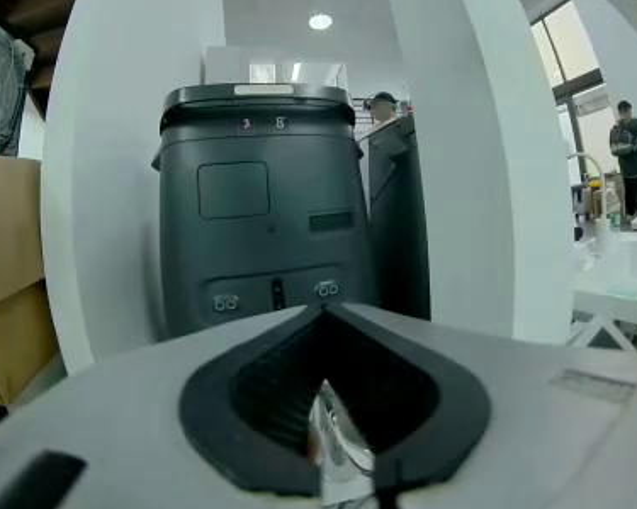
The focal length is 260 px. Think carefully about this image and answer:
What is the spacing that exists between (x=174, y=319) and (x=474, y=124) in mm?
750

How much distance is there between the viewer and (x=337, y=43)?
15.116ft

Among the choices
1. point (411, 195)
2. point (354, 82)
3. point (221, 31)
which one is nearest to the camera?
point (411, 195)

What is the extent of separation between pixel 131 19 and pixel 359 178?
84.9cm

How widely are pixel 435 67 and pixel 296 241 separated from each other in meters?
0.490

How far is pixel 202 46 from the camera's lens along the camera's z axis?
128.6 centimetres

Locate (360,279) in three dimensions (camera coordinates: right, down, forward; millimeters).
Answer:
(107, 64, 665)

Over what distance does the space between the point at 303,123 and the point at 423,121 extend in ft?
0.936

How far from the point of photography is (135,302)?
2.143 ft

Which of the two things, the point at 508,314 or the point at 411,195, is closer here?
the point at 508,314

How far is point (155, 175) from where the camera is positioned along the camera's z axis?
79.4 cm

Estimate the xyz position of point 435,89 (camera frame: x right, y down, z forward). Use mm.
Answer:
(251, -331, 433)

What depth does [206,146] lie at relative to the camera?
51.0cm

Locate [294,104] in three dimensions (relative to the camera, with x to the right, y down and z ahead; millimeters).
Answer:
(-55, -341, 519)

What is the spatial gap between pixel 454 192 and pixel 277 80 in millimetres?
1478

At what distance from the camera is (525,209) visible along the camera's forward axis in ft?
1.143

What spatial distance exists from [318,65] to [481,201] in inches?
245.57

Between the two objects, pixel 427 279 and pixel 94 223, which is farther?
pixel 427 279

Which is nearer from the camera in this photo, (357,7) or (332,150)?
(332,150)

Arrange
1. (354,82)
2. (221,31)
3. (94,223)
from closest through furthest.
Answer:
(94,223), (221,31), (354,82)

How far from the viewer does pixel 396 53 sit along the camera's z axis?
4.817 m

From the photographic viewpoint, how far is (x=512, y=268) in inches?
14.40

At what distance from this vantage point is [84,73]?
34.4cm
